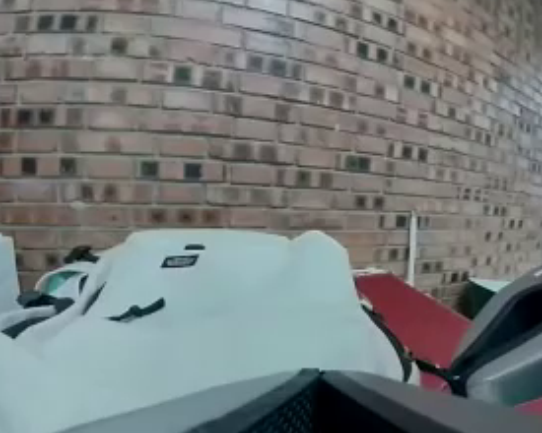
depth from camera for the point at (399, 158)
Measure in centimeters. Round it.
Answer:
92
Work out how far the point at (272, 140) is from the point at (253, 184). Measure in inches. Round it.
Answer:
5
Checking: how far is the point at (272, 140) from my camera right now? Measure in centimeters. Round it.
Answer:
80
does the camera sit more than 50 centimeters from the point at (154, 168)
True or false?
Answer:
true
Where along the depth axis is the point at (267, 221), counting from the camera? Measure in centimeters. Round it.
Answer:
83
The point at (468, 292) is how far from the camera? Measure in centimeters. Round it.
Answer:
111
